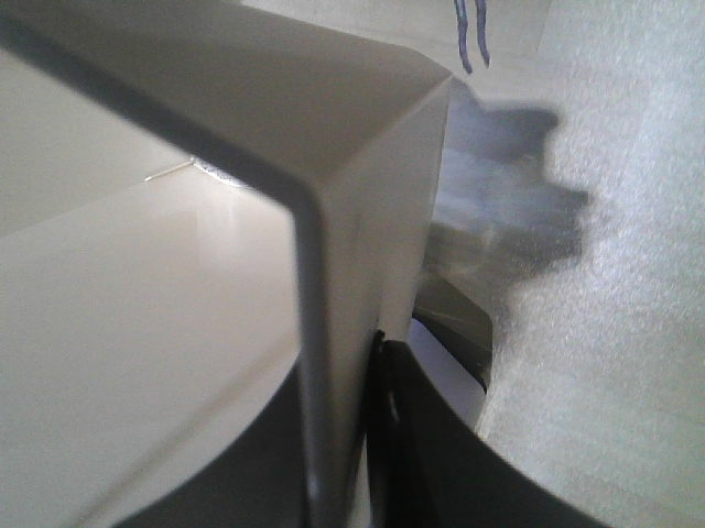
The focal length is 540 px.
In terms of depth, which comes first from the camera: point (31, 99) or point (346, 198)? point (346, 198)
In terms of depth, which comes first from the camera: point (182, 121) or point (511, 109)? point (182, 121)
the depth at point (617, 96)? It's about 627 mm away.
